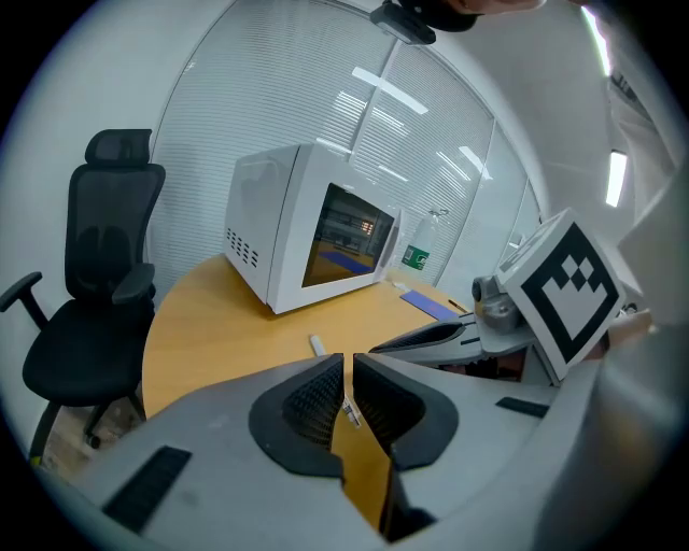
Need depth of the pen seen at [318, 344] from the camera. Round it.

22 centimeters

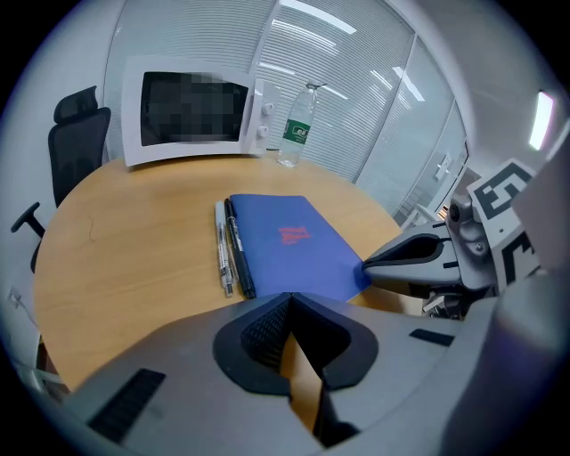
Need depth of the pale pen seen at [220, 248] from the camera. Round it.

13 centimeters

